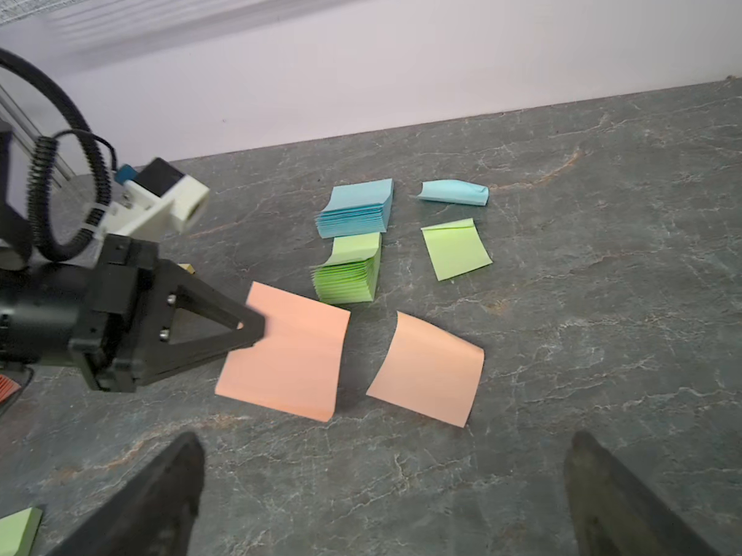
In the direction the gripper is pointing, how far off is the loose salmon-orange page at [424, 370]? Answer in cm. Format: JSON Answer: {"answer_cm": 17.5}
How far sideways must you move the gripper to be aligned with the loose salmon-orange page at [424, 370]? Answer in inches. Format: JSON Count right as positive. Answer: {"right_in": 1.3}
